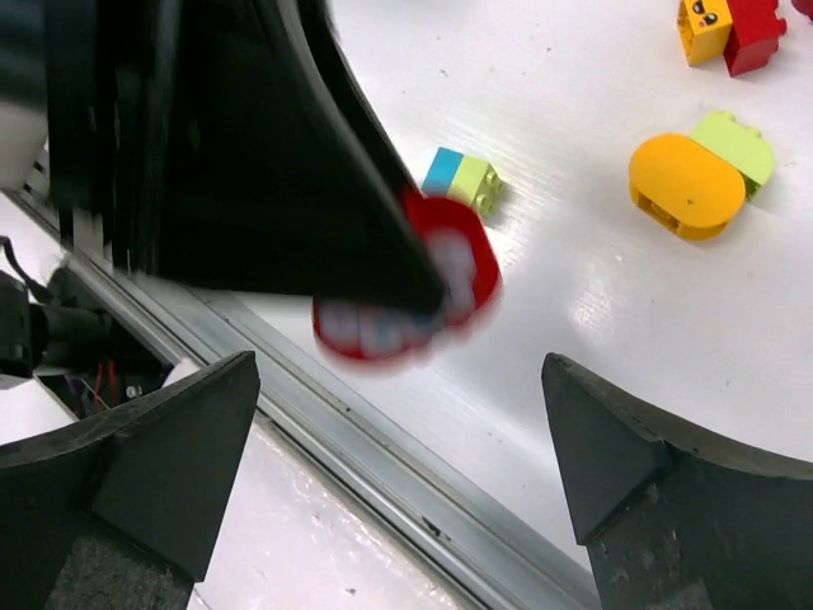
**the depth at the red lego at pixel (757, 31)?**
About 10.5 inches

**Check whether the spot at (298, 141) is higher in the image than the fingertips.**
Yes

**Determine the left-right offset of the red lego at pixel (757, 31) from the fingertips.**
Right: 7.4 inches

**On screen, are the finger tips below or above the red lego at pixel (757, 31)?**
Below

